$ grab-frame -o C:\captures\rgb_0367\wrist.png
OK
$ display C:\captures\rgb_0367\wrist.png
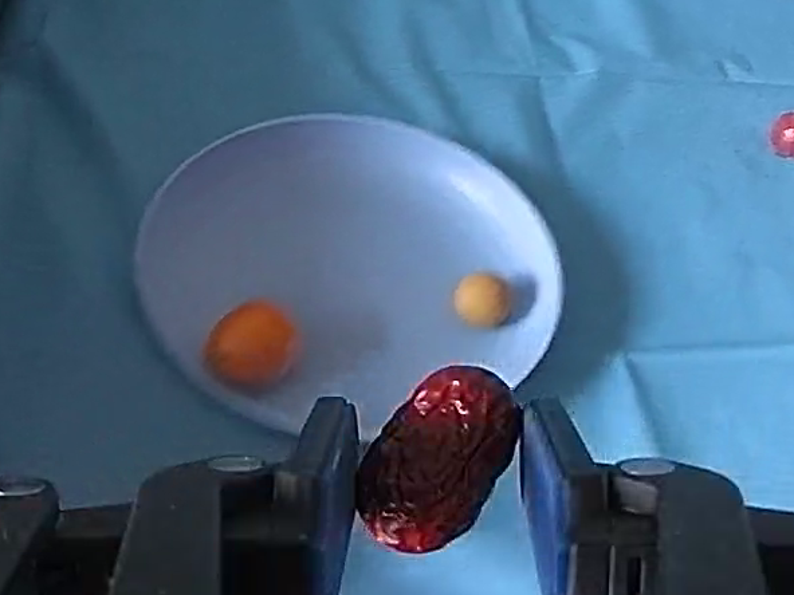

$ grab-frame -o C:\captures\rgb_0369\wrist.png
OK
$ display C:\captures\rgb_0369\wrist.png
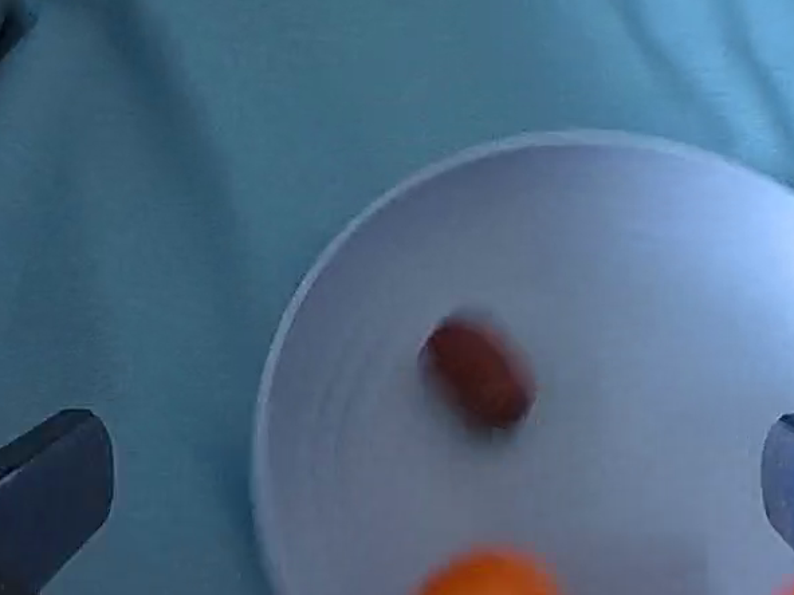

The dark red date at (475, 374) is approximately 22 mm in width.
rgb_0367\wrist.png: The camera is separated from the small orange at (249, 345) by 415 mm.
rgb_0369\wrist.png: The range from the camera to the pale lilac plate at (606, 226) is 291 mm.
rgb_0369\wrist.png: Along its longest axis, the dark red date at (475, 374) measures 33 mm.
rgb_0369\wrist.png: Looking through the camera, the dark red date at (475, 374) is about 255 mm away.
